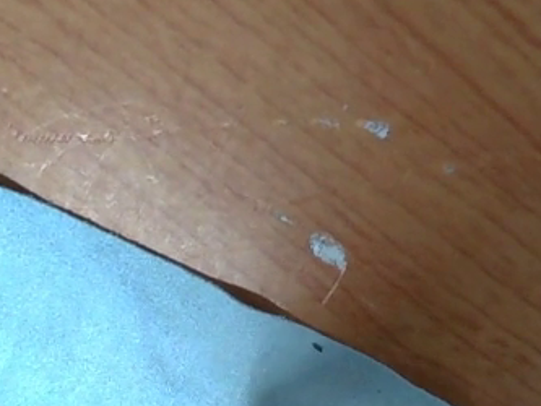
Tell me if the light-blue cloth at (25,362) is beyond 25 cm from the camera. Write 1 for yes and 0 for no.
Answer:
0
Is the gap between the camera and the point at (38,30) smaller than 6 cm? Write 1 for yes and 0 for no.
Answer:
0
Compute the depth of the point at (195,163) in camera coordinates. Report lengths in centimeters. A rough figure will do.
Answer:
9 cm
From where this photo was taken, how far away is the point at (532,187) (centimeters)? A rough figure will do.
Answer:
8 cm
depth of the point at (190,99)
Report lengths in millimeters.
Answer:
87 mm
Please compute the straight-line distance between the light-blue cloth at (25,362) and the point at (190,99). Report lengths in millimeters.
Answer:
52 mm
